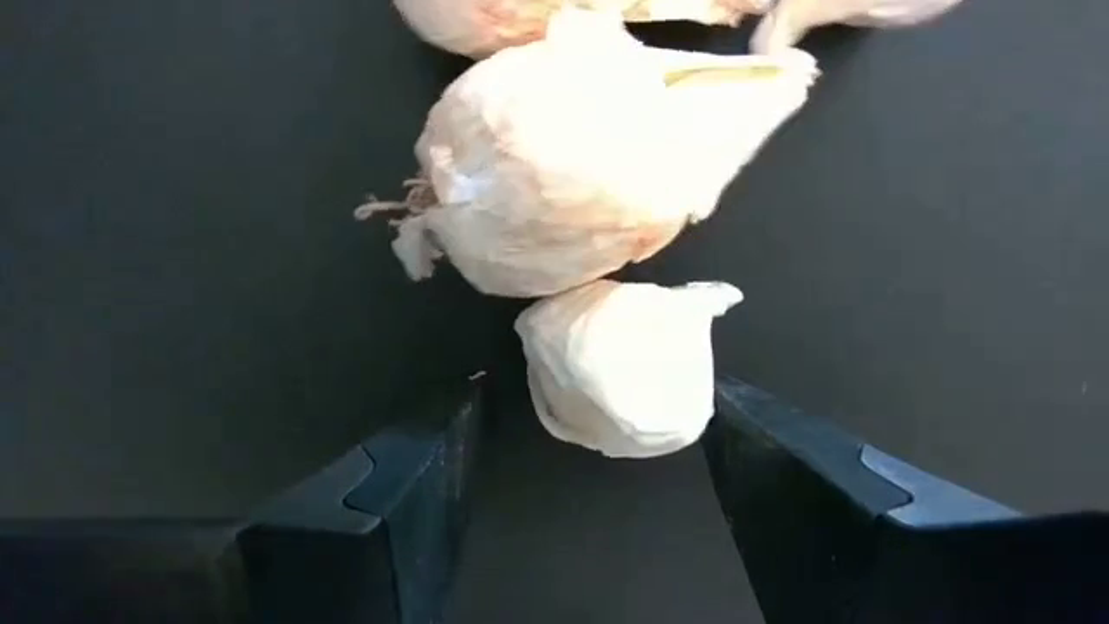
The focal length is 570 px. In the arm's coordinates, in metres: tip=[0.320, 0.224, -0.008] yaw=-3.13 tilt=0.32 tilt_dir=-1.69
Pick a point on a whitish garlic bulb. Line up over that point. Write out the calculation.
Whitish garlic bulb: pixel (617, 337)
Going straight down, the gripper lands at: (609, 410)
Error right in the image ≈ -0.002 m
Error up in the image ≈ 0.016 m
Image right, in the arm's axes = (cos(yaw), sin(yaw)) = (cos(-3.13), sin(-3.13)) = (-1.000, -0.012)
Image up, in the arm's axes = (-sin(yaw), cos(yaw)) = (0.012, -1.000)
Move = error right * image right + error up * image up = -0.002 * (-1.000, -0.012) + 0.016 * (0.012, -1.000) = (0.002, -0.016) m
New position = tip + move = (0.320, 0.224) + (0.002, -0.016) = (0.322, 0.208) m
Distance to move = sqrt(0.002^2 + (-0.016)^2) = 0.016 m
Lined up already (within 0.02 m)? 0.016 < 0.02, so yes
